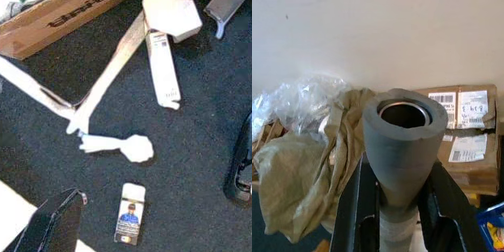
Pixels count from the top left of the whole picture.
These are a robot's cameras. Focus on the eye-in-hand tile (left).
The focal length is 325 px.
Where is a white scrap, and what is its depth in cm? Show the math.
Position in the image: (118, 145)
Endpoints: (79, 147), (152, 149)
Apparent size = √((152 - 79)² + (149 - 147)²) = 73 px
Physical size ≈ 14.5 cm
Distance = focal length · physical size / apparent size = 325 · 14.5 / 73 = 64.6 cm
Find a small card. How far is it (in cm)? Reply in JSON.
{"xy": [131, 215], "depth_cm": 64.9}
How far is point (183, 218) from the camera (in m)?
0.670
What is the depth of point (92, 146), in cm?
63.5
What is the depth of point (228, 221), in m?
0.670
